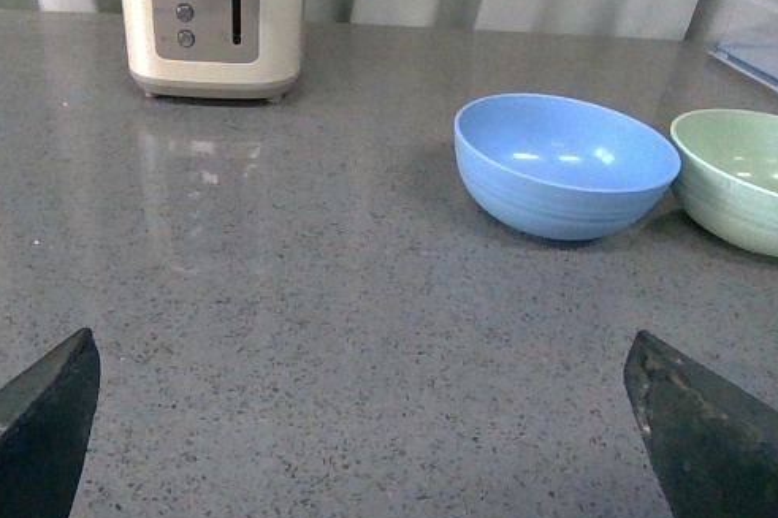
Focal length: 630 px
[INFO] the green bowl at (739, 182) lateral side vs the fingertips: Right
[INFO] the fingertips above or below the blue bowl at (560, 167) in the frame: Below
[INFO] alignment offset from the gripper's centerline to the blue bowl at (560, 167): Right 17.5 centimetres, down 11.9 centimetres
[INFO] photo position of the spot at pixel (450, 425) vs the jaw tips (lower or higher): Lower
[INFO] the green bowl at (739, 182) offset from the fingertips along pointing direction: 23.7 centimetres
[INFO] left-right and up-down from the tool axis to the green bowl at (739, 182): Right 23.9 centimetres, down 8.8 centimetres
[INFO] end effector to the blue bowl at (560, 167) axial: 32.3 centimetres
